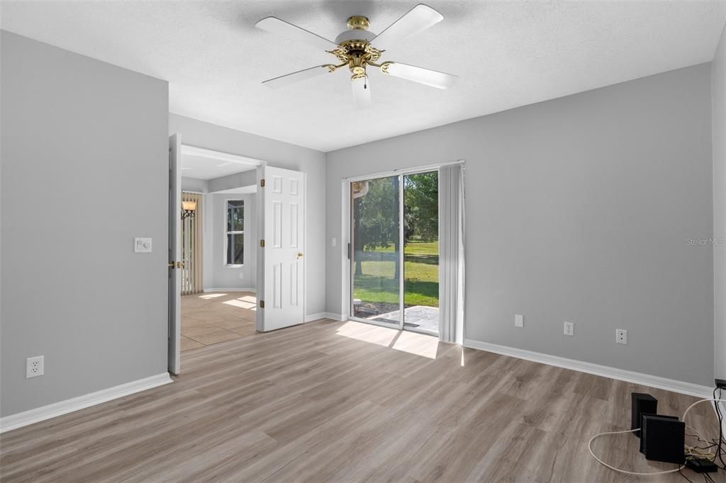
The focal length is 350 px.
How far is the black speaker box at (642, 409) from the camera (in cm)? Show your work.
Edges: (639, 392), (639, 437)
True span ≈ 28.5 cm
Apparent span = 437 - 392 = 45 px
Distance from the camera = focal length · true span / apparent span = 350 · 28.5 / 45 = 221.7 cm
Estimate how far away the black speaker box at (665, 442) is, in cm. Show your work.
Edges: (663, 415), (663, 462)
True span ≈ 26.2 cm
Apparent span = 462 - 415 = 47 px
Distance from the camera = focal length · true span / apparent span = 350 · 26.2 / 47 = 195.1 cm
